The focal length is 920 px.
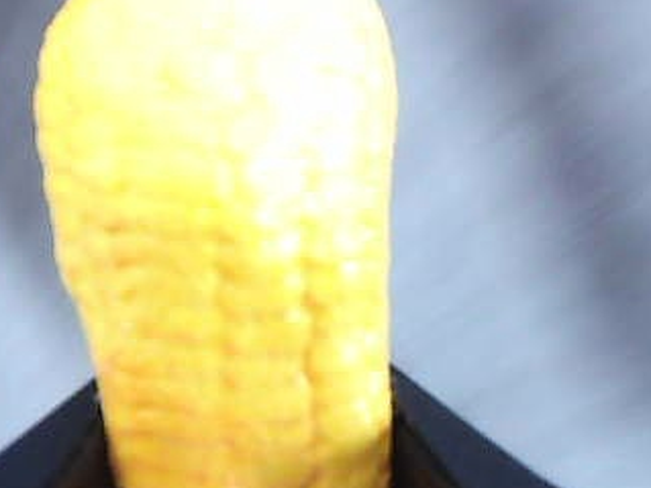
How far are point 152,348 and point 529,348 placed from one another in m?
0.224

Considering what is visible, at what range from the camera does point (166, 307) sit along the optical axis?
0.335 ft

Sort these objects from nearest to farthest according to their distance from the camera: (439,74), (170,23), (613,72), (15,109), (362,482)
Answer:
(170,23)
(362,482)
(15,109)
(439,74)
(613,72)

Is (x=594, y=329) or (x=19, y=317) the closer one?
(x=19, y=317)

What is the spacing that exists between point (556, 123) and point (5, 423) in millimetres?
194

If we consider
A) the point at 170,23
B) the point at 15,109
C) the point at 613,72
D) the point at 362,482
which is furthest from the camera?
the point at 613,72

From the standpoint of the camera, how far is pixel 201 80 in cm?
9.4

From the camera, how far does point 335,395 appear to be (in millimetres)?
108

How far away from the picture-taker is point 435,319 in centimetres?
29.5

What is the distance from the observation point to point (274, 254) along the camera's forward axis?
0.327ft

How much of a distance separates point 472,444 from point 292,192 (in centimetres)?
4.1

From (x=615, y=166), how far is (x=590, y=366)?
67mm

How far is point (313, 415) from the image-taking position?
108 mm

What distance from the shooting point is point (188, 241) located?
0.324ft

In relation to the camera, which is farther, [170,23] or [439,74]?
[439,74]

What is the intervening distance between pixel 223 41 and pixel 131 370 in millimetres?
39

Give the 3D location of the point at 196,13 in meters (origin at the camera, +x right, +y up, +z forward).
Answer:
(-0.013, 0.024, 0.095)

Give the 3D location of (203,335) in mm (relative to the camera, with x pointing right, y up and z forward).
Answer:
(-14, -10, 103)

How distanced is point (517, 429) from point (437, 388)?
3.3 centimetres

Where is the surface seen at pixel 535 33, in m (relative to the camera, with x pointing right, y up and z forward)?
(0.067, 0.068, 0.302)

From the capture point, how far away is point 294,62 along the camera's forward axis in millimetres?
97

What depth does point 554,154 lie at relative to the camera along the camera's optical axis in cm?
30.9

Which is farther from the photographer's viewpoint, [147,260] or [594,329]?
[594,329]
